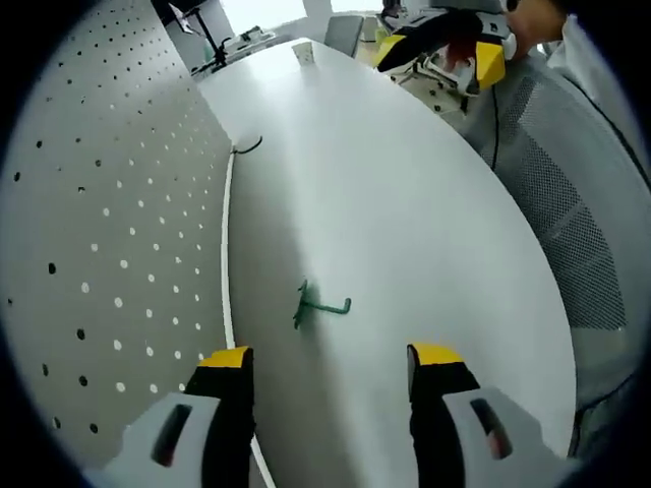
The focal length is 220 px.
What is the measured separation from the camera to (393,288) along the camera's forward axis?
18.1 cm

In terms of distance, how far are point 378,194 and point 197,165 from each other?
0.217 meters

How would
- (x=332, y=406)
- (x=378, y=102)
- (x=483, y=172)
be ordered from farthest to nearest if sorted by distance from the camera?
(x=378, y=102), (x=483, y=172), (x=332, y=406)

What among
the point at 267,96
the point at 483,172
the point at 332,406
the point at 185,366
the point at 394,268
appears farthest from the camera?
the point at 267,96

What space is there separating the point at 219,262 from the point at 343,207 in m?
0.149

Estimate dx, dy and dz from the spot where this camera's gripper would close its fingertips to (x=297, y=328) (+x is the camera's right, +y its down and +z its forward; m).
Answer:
(-0.025, 0.022, 0.058)

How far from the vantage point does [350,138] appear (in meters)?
0.280

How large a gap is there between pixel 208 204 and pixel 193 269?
89 millimetres

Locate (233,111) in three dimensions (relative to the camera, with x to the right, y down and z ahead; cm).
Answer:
(-25.2, -36.2, 44.5)

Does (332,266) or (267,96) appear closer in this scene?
(332,266)

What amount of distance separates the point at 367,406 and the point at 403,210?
18.9cm

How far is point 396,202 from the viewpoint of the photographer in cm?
21.7

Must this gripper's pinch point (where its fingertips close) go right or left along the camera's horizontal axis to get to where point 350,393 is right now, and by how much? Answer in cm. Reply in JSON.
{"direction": "right", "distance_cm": 2.1}

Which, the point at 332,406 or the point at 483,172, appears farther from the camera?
the point at 483,172

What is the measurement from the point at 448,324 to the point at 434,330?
13mm

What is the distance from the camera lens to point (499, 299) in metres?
0.150

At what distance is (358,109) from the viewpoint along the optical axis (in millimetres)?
317

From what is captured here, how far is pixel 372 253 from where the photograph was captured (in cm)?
19.9

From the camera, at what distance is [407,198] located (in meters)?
0.217

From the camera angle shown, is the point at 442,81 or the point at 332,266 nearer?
the point at 332,266

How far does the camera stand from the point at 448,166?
22.6cm

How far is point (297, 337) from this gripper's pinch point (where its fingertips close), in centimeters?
6.7

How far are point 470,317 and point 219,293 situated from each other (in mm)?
242

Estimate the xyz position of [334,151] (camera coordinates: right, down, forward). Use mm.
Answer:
(7, -131, 273)

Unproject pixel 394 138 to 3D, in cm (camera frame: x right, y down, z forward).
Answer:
(9.2, -15.3, 26.4)

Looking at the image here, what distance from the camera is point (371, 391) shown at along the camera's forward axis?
0.146m

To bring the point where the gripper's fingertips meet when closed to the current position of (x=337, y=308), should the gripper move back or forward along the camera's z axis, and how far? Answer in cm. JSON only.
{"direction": "forward", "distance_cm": 5.9}
